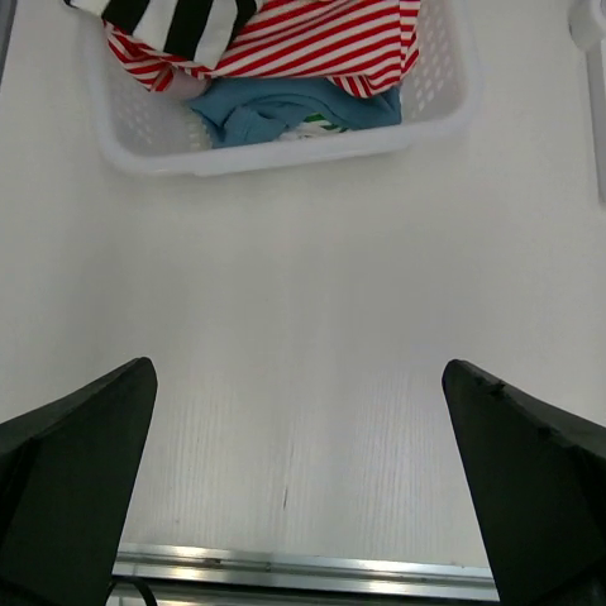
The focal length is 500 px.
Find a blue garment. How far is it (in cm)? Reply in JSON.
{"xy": [242, 110], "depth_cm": 35.6}
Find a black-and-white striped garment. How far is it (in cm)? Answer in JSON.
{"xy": [195, 30], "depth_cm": 30.4}
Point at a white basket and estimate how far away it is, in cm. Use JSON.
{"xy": [149, 136], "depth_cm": 37.3}
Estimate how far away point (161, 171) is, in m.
0.315
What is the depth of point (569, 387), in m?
0.410
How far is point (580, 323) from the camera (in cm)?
41.9
